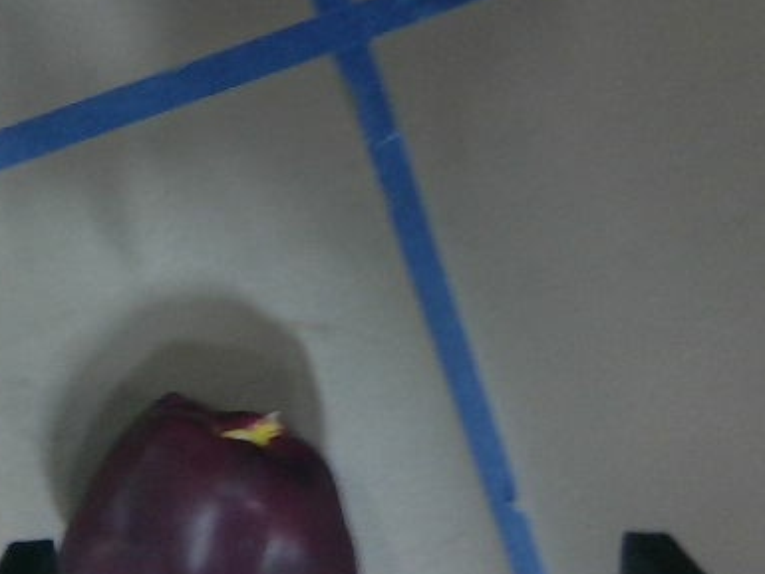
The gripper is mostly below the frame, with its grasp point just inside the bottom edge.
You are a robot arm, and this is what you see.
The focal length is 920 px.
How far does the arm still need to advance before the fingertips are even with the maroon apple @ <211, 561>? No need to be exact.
Approx. 2 in.
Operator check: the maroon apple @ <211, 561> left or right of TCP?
Left.
